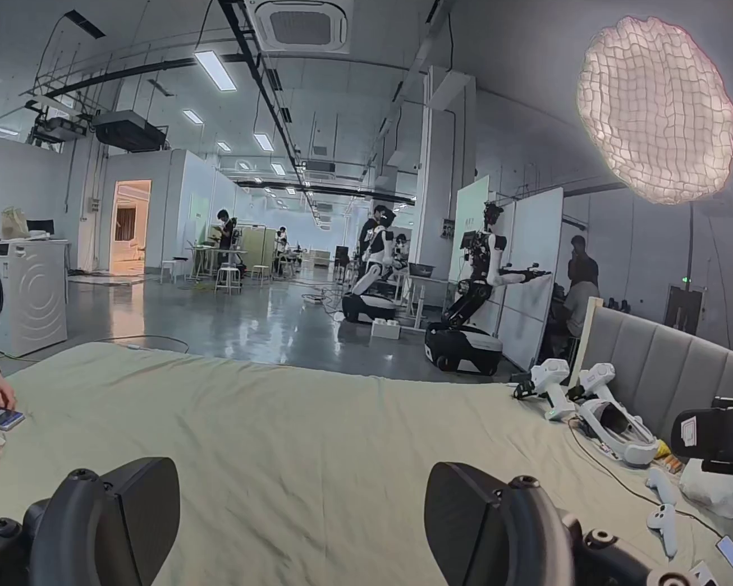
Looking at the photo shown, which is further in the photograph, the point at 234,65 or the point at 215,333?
the point at 234,65

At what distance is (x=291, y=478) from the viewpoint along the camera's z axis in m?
0.466

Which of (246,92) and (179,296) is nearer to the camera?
(179,296)

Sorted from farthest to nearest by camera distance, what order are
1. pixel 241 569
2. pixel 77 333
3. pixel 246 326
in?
pixel 246 326 > pixel 77 333 > pixel 241 569

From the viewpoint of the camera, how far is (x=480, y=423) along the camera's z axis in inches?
31.17

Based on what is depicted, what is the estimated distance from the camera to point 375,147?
7400mm

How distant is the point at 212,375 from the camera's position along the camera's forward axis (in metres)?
0.818

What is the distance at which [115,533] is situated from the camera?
0.147ft

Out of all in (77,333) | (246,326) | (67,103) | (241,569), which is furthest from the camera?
(67,103)

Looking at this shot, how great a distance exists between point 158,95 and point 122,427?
7451 millimetres

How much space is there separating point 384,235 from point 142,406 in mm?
3710

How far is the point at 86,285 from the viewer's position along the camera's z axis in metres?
4.168

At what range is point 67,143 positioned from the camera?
4344 millimetres

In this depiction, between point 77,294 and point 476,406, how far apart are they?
5.443 m

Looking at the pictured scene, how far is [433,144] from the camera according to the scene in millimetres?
5863

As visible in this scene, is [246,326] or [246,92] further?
[246,92]

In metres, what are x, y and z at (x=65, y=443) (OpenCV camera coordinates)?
(-0.539, 0.268, 0.349)

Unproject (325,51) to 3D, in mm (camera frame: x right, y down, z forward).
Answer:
(-321, -2814, 3014)

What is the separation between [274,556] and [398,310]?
13.455 feet

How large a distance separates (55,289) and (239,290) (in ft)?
12.395

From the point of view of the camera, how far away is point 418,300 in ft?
13.586

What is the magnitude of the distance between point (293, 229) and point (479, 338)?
528.6 cm

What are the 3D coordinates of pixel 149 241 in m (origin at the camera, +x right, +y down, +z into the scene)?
(-4.641, -1.253, 5.765)
